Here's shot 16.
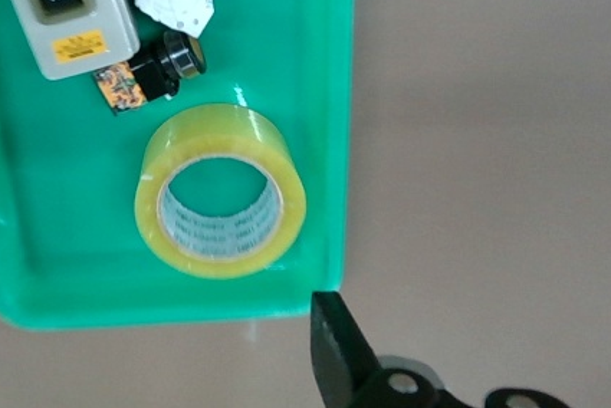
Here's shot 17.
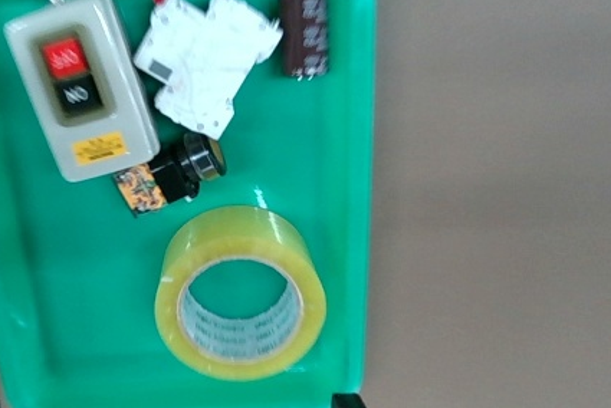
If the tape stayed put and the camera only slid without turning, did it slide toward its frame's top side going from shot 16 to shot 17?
yes
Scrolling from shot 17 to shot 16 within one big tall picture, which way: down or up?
down
